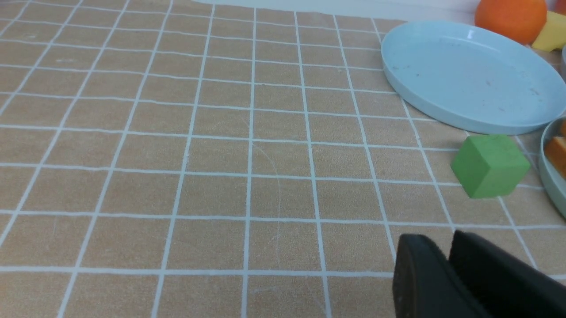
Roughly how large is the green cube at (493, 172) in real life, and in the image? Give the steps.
Real span ≈ 5.3 cm
Edge pixels: (467, 137), (509, 193)
Span in the image = √((509 − 467)² + (193 − 137)²) = 70 px
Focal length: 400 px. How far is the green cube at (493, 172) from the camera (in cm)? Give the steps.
Distance = focal length × real span / span in the image = 400 × 5.3 / 70 = 30.3 cm
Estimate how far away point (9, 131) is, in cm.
28.4
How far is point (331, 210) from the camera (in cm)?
27.2
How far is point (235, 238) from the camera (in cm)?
24.7
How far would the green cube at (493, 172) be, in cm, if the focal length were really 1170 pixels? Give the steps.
Distance = focal length × real span / span in the image = 1170 × 5.3 / 70 = 88.6 cm
